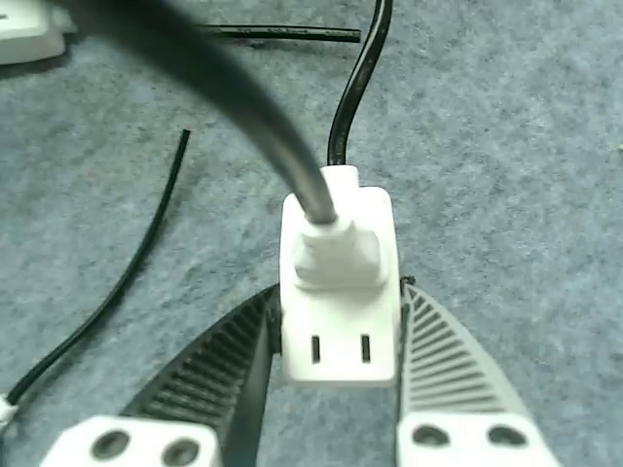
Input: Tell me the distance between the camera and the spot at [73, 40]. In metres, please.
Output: 0.202 m
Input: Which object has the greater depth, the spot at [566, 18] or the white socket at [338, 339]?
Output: the spot at [566, 18]
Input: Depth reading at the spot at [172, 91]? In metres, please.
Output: 0.196 m
